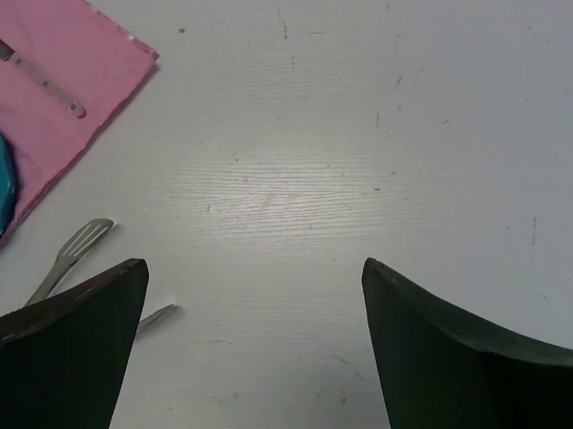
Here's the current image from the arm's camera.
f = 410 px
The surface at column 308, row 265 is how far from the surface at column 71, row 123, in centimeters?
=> 29.4 cm
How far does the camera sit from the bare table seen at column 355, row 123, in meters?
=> 0.404 m
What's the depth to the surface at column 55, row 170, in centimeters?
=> 42.6 cm
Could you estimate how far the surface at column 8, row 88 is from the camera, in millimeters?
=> 447 mm
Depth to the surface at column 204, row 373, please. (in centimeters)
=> 38.4 cm
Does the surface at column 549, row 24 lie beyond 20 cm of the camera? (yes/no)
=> yes
